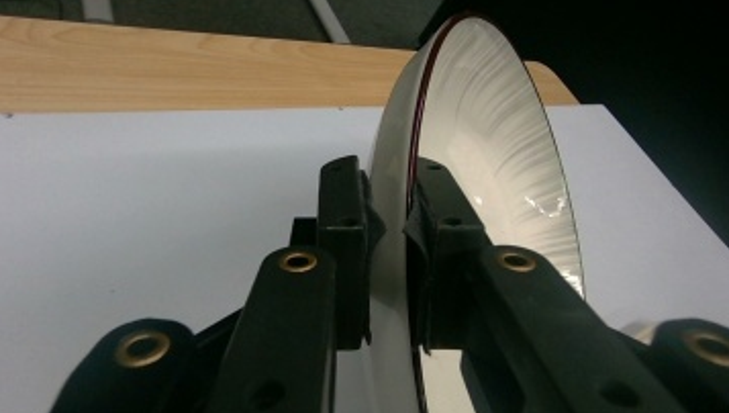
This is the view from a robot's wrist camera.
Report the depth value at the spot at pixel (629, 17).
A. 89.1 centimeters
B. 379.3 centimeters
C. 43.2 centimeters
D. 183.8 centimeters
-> A
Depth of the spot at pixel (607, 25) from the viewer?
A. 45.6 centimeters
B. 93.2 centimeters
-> B
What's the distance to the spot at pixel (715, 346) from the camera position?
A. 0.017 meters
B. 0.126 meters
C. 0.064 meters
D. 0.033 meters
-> C
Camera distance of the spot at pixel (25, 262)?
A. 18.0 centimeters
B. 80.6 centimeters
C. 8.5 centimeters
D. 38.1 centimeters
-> A
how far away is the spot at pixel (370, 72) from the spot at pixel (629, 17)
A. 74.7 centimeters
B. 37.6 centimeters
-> A
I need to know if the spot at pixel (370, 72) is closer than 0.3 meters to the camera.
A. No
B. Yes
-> A
